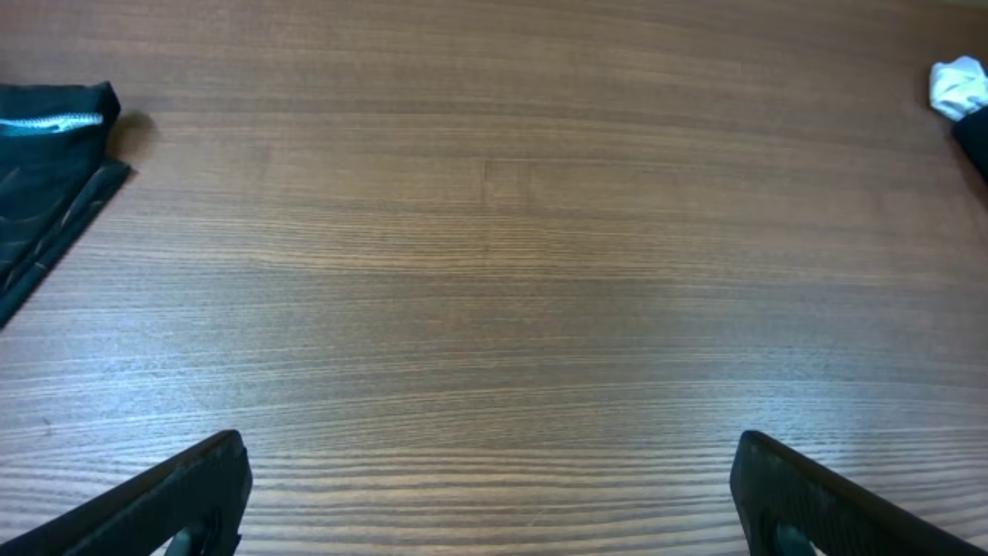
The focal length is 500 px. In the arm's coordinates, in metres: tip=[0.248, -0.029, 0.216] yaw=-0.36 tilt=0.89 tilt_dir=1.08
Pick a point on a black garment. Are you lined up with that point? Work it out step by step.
Black garment: at (59, 176)
Spot straight below the gripper: (430, 487)
Offset right in the image ≈ -0.247 m
Offset up in the image ≈ 0.177 m
Image right, in the arm's axes = (cos(yaw), sin(yaw)) = (cos(-0.36), sin(-0.36)) = (0.936, -0.352)
Image up, in the arm's axes = (-sin(yaw), cos(yaw)) = (0.352, 0.936)
Move = offset right × image right + offset up × image up = -0.247 × (0.936, -0.352) + 0.177 × (0.352, 0.936) = (-0.169, 0.253) m
Target = tip + move = (0.248, -0.029) + (-0.169, 0.253) = (0.079, 0.224) m
Length of the move = √((-0.169)² + 0.253²) = 0.304 m
Lined up (within 0.02 m)? 0.304 ≥ 0.02, so no
